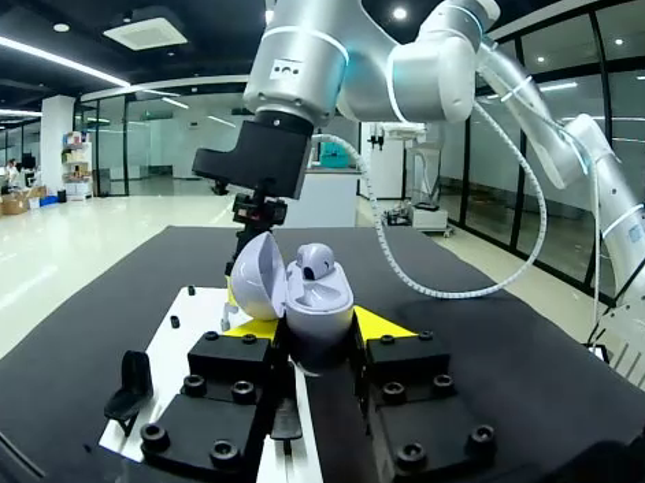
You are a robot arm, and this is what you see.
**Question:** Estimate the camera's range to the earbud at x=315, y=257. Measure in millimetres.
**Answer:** about 121 millimetres

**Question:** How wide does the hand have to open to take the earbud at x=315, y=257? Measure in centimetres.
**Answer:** about 1.5 centimetres

